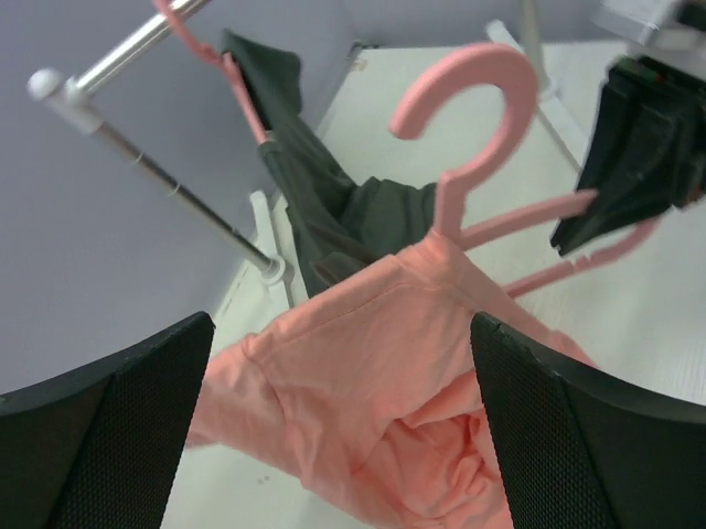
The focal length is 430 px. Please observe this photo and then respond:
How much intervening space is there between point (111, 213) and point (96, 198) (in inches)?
1.13

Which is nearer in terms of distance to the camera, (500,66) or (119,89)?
(500,66)

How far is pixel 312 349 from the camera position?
247mm

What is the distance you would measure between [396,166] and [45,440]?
0.702 meters

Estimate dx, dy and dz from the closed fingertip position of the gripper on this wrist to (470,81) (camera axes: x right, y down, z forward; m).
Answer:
(0.054, -0.103, 0.031)

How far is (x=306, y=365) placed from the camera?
251 millimetres

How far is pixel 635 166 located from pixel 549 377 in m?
0.244

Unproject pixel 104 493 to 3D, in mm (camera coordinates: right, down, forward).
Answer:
(-52, 46, 86)

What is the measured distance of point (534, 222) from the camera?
11.12 inches

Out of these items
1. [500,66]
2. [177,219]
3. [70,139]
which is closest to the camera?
[500,66]

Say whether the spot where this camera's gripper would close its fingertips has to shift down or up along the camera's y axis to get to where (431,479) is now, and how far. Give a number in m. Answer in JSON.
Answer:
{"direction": "down", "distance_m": 0.183}

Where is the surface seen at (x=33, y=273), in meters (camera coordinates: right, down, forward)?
(-0.421, 0.008, 0.549)

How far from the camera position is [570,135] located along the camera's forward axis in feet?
1.971

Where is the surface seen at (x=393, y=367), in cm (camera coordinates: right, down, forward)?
(2.1, 6.4, 27.7)

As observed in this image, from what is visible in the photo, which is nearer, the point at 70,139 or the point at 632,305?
the point at 632,305

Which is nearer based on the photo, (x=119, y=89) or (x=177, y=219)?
(x=119, y=89)

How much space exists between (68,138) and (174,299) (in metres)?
0.291

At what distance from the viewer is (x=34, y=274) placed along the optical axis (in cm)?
55.0

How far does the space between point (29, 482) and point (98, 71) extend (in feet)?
1.482

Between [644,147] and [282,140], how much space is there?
1.212 feet

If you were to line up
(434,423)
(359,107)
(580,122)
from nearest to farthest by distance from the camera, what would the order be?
(434,423) → (580,122) → (359,107)

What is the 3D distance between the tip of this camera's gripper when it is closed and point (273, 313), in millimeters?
582

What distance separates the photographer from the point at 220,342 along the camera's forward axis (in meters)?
0.733

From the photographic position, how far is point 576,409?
3.09 inches

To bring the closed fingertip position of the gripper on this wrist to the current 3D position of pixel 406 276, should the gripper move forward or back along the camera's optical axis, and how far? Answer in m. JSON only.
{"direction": "forward", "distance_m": 0.093}

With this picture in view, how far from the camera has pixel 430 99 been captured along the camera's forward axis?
17.7 cm

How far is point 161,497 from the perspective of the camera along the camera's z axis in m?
0.111
